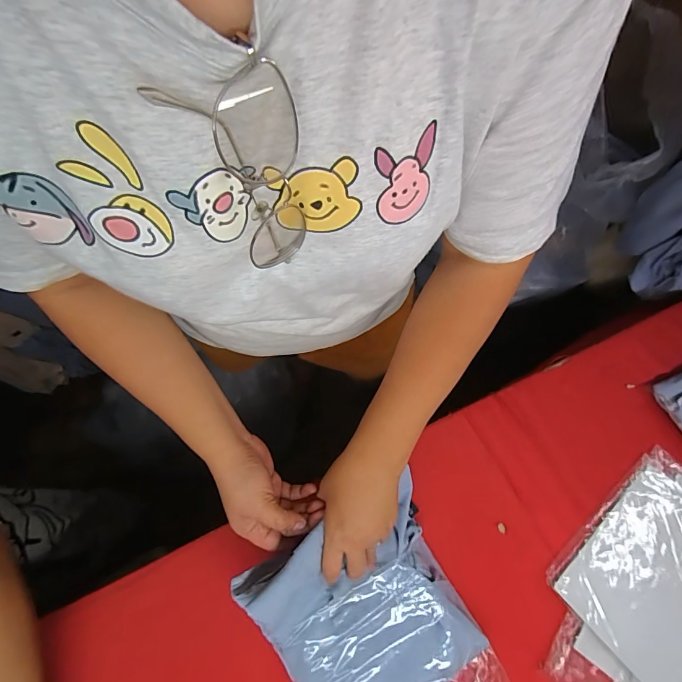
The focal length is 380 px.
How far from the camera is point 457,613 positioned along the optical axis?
0.431 meters

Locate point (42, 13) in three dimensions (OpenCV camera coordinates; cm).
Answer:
(-12.1, -13.3, 15.3)

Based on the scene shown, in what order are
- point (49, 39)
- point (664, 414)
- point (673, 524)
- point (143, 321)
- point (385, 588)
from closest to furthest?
point (49, 39), point (143, 321), point (385, 588), point (673, 524), point (664, 414)

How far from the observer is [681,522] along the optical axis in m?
0.485

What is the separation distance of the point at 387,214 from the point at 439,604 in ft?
1.413

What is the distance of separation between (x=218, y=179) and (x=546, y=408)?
0.512m

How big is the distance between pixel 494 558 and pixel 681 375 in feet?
1.249

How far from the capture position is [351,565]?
0.398 m

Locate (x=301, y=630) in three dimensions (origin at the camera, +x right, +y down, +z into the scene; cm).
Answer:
(-4.4, 32.1, 41.6)

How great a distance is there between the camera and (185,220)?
0.758 feet

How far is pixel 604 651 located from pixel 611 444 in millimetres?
244

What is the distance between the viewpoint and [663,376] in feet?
1.825

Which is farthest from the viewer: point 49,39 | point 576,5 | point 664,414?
point 664,414

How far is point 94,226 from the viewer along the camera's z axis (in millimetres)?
231

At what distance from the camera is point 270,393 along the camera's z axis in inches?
45.92

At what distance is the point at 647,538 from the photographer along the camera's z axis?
0.482 metres

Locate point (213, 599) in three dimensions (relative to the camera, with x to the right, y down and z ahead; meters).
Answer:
(-0.158, 0.318, 0.463)

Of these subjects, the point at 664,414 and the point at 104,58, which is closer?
the point at 104,58

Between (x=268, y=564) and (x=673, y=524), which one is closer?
(x=268, y=564)

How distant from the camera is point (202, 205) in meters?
0.224

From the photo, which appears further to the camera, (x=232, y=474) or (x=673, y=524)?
(x=673, y=524)

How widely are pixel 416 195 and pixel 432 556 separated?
433 mm

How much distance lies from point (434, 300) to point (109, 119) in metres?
0.286
